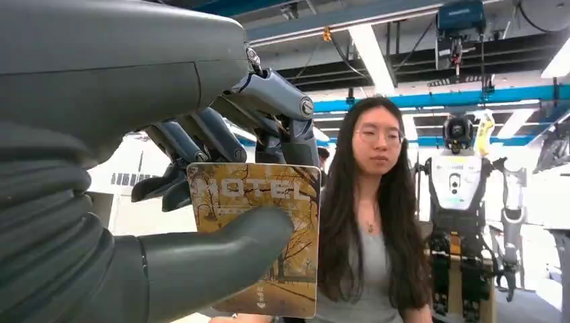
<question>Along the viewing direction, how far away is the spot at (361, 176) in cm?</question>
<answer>~81.8 centimeters.</answer>
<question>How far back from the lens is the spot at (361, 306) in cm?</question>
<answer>~72.9 centimeters.</answer>
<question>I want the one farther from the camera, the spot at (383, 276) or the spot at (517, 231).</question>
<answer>The spot at (517, 231).</answer>
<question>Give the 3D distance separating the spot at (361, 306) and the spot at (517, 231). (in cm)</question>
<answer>~155.4 centimeters.</answer>
